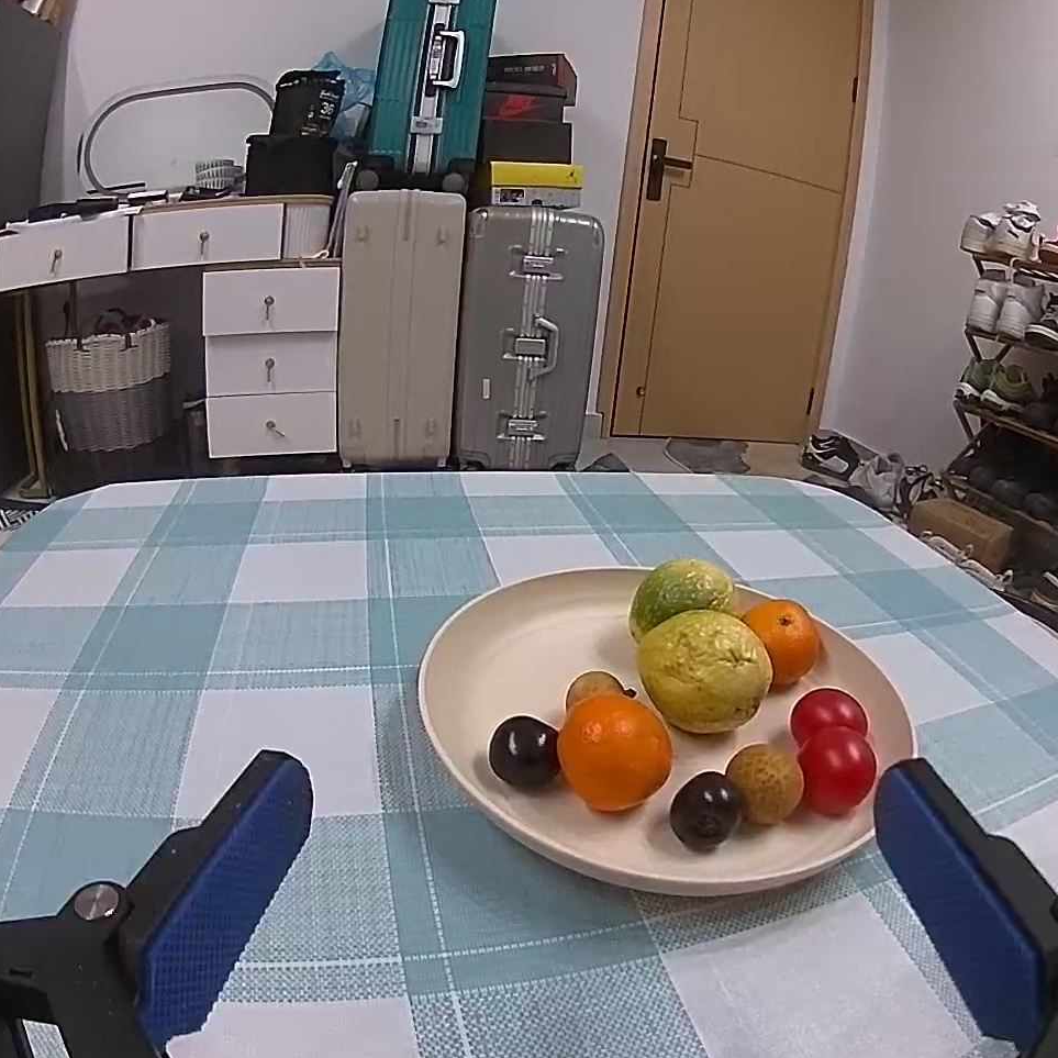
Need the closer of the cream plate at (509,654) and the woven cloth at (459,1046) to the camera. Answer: That would be the woven cloth.
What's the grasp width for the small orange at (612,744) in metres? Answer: Approximately 0.037 m.
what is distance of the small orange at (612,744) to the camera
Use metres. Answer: 0.209 m or so.
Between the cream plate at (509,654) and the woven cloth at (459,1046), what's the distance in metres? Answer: ~0.179 m
